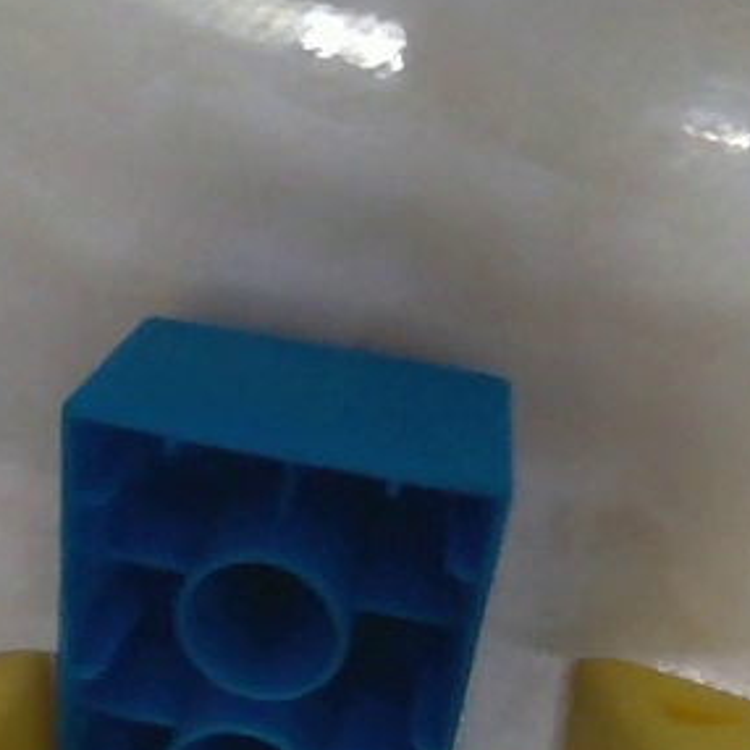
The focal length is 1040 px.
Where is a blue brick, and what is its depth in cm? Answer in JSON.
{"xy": [284, 507], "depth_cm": 7.8}
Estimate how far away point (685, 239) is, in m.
0.084
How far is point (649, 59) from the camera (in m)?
0.080
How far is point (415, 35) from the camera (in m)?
0.082
